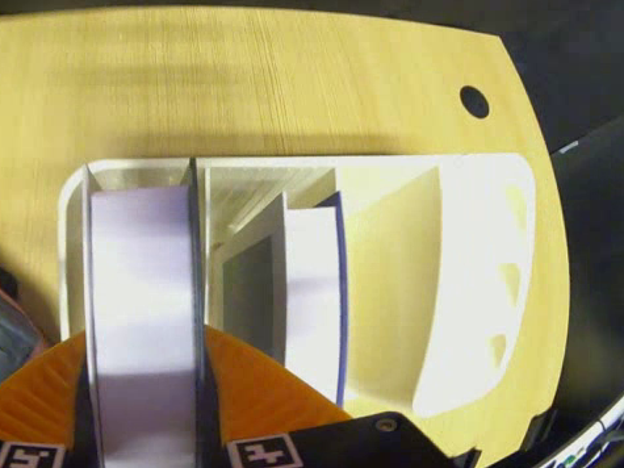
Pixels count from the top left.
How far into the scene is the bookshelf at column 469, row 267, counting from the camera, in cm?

Close to 31.8 centimeters.

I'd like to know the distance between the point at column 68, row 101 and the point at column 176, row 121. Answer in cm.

Approximately 12.4 centimeters.

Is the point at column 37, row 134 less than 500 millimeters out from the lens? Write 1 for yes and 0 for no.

1

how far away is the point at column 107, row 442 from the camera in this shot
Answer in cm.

9.8 centimeters from the camera.

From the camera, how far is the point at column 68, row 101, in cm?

38.1 centimeters.

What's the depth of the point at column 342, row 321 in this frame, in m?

About 0.198 meters from the camera.

